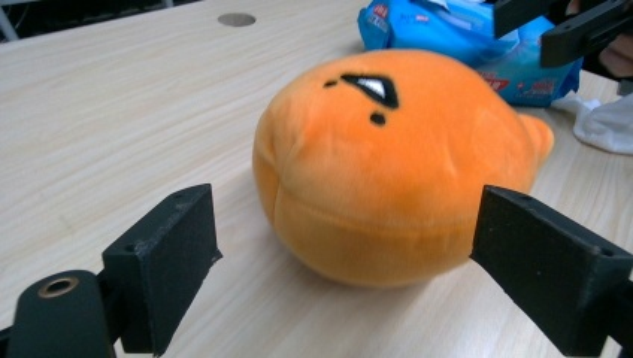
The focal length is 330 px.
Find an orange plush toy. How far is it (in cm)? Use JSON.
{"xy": [387, 134], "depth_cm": 11.8}
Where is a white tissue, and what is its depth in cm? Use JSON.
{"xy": [603, 126], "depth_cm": 29.2}
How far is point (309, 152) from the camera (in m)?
0.119
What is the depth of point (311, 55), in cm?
36.9
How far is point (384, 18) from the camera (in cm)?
30.5
